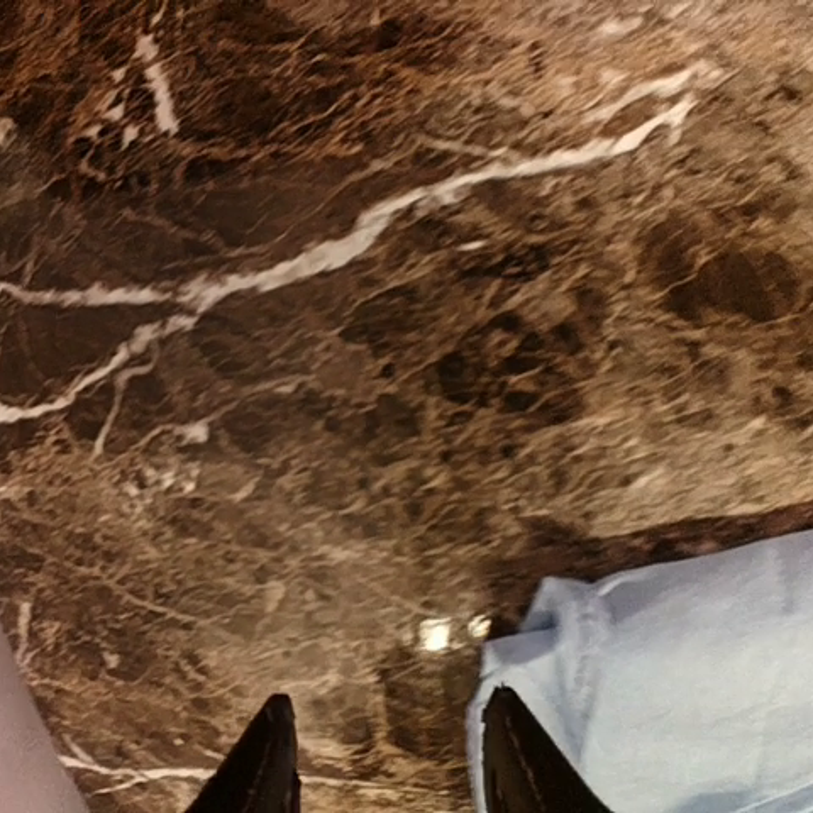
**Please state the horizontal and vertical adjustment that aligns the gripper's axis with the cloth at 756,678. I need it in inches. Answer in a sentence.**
Go 4.1 inches right and 1.3 inches down.

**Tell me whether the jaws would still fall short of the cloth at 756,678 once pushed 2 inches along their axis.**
no

